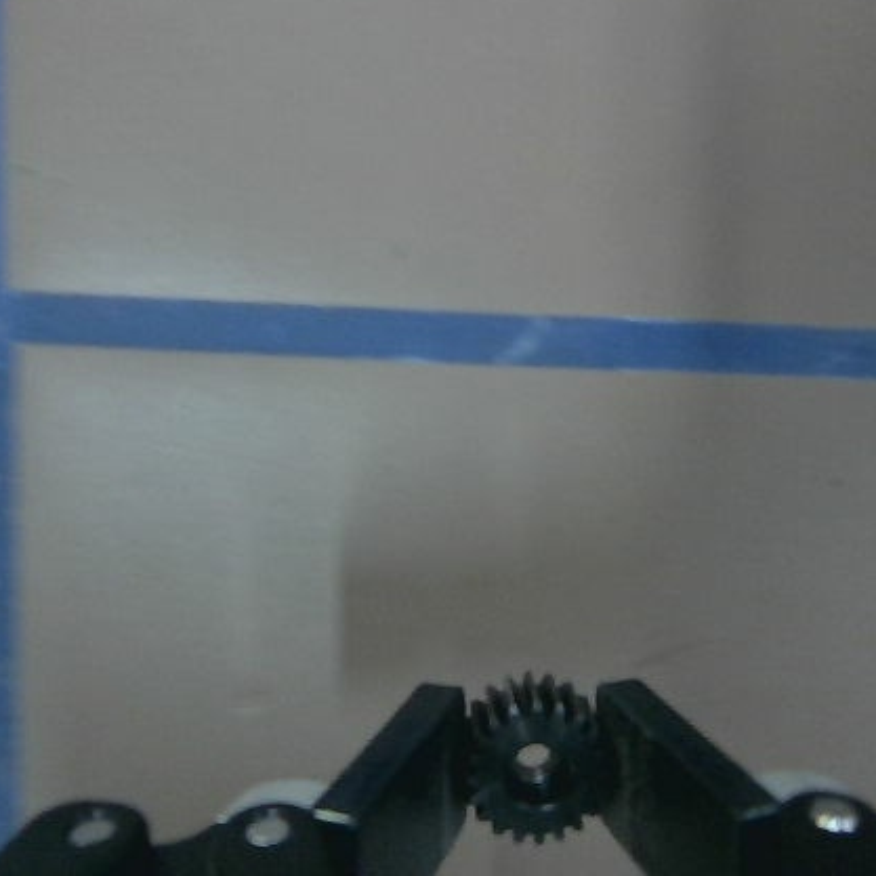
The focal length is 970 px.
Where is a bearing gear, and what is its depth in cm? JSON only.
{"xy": [540, 776], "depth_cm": 13.4}
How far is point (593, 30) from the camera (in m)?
0.18
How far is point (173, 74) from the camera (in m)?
0.18
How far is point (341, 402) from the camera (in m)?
0.18
